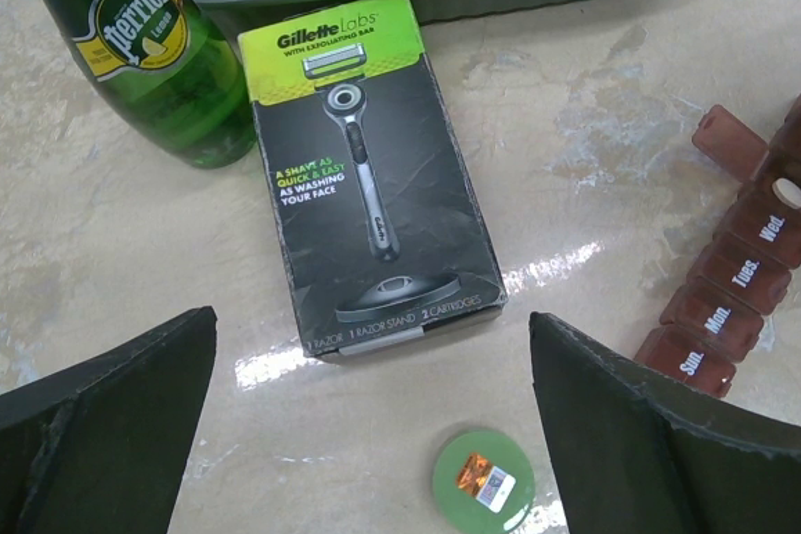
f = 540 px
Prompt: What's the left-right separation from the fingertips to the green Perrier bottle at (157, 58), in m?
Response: 0.097 metres to the left

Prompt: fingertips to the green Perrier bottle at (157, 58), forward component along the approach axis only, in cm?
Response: About 13.3 centimetres

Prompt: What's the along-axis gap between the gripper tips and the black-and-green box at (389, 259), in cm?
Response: About 8.2 centimetres

